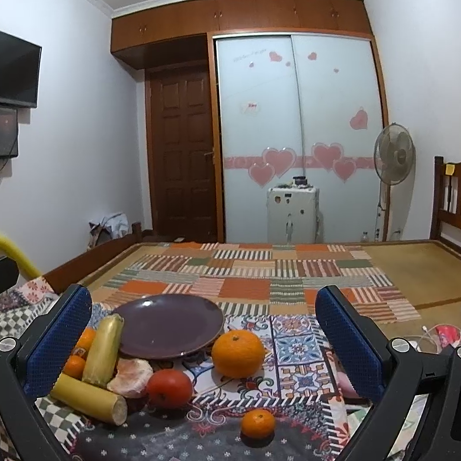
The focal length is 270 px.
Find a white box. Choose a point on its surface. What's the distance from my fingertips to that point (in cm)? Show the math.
Where the fingertips would meet: pixel (203, 288), depth ≈ 12.9 cm
White box: pixel (292, 215), depth ≈ 182.6 cm
Forward = object depth - fingertip depth = 182.6 - 12.9 = 169.7 cm
Right of the fingertips ≈ 64.3 cm
Down from the fingertips ≈ -2.9 cm
Distance = √(forward² + right² + down²) = √(169.7² + 64.3² + (-2.9)²) = 181.5 cm
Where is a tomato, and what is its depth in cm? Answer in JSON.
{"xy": [169, 388], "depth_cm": 23.2}
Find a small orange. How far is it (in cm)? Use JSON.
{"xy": [257, 425], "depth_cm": 18.9}
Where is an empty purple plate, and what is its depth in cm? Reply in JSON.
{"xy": [169, 325], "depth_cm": 40.9}
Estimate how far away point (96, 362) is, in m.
0.27
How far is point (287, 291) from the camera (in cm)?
90.2
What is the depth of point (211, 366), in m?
0.32
